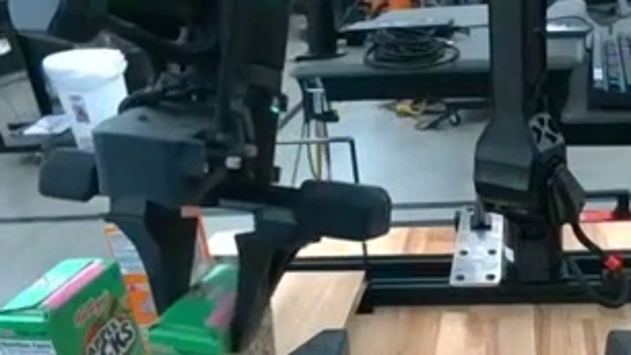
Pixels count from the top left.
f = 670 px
Can you tell how far the point at (x=506, y=114) is from the camera? (Unit: centimetres) Tell me briefly. Estimated at 56.9 cm.
Ranking the point at (x=535, y=34) and the point at (x=471, y=308) by distance from the camera, which comes out farther? Answer in a sentence. The point at (x=471, y=308) is the farther one.
Seen from the camera, which is farther off, the point at (x=295, y=201) or the point at (x=512, y=347)? Answer in a sentence. The point at (x=512, y=347) is deeper.
What is the true 3D distance from the point at (x=471, y=308) to the point at (x=124, y=219)? (Unit: centimetres) Tell me briefly. Straight line: 38.3 cm.
From this vantage point, how far off is the point at (x=306, y=232)? (Unit: centimetres) Tell me briefly. Roughly 34.7 cm.
The point at (x=124, y=219): more than 73 cm from the lens or not? no
